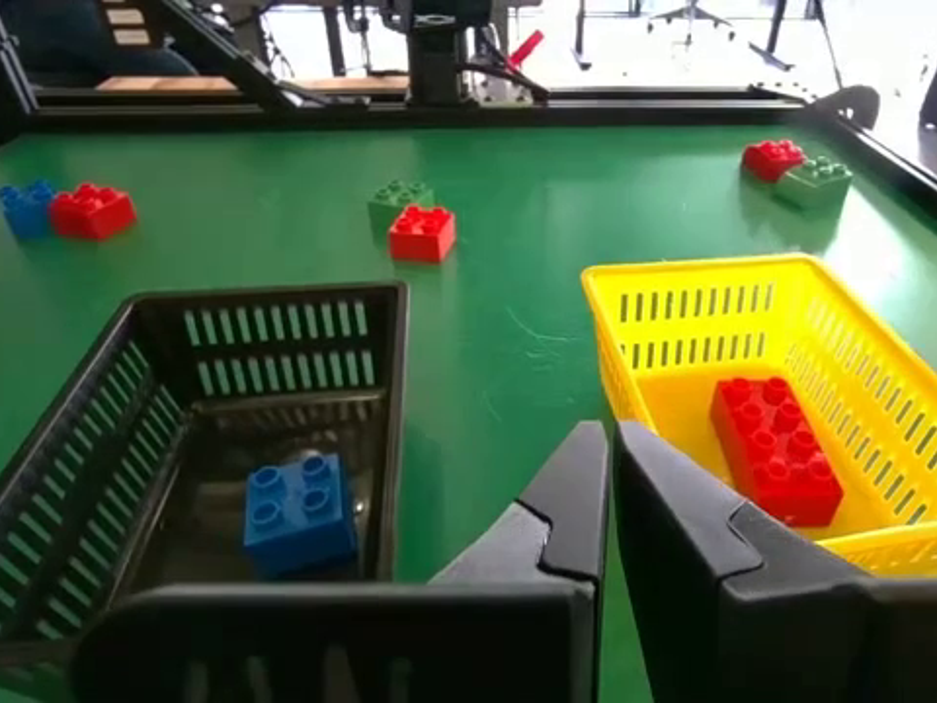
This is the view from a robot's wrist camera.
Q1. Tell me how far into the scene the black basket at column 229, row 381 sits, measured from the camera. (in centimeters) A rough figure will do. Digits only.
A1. 27

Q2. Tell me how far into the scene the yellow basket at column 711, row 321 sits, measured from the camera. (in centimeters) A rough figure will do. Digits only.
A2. 29

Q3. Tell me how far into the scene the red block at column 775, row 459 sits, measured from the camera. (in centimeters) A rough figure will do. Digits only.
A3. 24

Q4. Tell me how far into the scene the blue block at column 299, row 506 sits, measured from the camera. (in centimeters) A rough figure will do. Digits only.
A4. 21

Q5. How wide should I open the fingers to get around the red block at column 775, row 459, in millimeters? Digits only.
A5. 34

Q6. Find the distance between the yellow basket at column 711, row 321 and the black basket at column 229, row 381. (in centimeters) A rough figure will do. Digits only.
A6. 21

